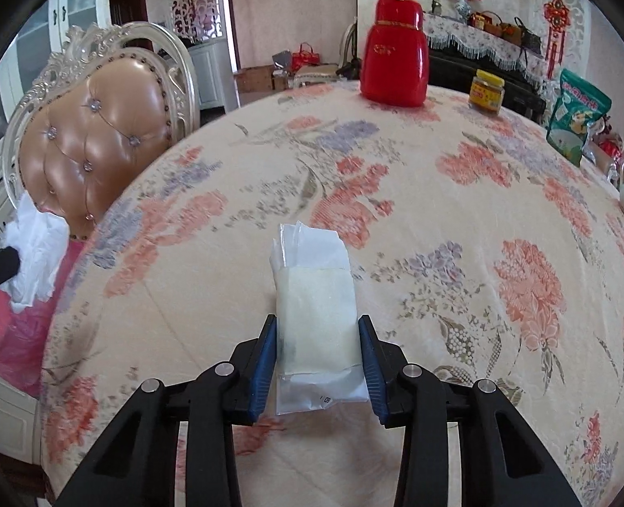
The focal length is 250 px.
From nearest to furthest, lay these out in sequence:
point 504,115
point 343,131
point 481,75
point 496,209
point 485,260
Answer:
point 485,260 → point 496,209 → point 343,131 → point 481,75 → point 504,115

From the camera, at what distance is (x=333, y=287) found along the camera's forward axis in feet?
0.41

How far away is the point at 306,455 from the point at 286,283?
0.09 meters

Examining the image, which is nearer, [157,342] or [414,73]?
[157,342]

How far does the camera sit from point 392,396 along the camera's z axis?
0.213ft

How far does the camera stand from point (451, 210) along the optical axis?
208 mm

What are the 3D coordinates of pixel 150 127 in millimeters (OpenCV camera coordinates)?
(-318, -249, 372)

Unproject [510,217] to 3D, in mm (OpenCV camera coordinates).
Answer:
(209, -41, 204)

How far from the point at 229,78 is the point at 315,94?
2.89 meters

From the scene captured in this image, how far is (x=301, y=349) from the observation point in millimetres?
105

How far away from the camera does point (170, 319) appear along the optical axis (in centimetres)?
15.0

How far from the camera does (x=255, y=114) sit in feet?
1.25

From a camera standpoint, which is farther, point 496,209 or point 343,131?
point 343,131

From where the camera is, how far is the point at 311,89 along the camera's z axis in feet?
1.55

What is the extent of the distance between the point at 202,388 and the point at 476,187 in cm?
30.1

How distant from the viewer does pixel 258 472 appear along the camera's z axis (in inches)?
3.57

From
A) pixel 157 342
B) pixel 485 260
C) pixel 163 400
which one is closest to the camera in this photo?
pixel 163 400

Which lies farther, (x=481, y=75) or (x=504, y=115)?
(x=504, y=115)

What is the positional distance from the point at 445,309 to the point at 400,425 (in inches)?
4.27

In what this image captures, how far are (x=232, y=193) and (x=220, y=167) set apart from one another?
0.204 ft

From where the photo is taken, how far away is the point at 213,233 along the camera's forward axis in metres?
0.20

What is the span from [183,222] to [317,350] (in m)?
0.18

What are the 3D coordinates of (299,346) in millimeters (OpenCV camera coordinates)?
(-6, 41, 105)
